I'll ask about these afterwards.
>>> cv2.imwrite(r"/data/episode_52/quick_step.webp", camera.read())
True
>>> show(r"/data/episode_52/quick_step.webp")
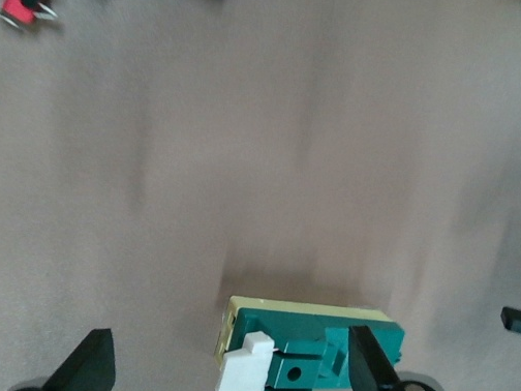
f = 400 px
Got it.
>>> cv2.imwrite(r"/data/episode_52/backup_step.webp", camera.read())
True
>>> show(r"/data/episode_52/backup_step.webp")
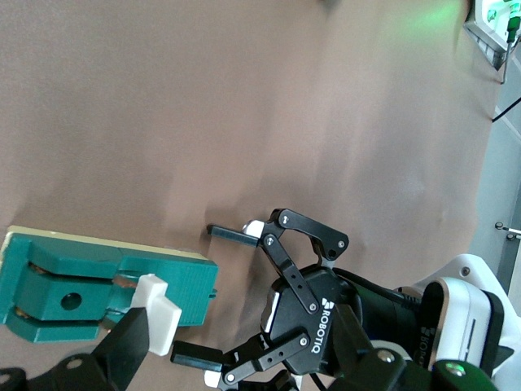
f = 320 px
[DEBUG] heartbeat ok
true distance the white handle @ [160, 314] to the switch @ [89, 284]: 4.0cm.
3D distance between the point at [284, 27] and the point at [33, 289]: 25.3cm.
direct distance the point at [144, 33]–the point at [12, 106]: 8.6cm.
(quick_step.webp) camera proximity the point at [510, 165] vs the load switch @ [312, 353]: The load switch @ [312, 353].
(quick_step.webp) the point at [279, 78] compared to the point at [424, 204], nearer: The point at [279, 78].
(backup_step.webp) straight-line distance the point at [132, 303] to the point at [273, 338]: 9.6cm.
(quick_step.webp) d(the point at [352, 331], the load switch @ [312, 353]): 9.6cm.
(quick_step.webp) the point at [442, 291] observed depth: 32.0cm.
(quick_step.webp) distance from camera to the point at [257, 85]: 23.0cm.
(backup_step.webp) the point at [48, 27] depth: 16.6cm.
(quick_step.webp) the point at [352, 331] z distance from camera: 14.2cm.
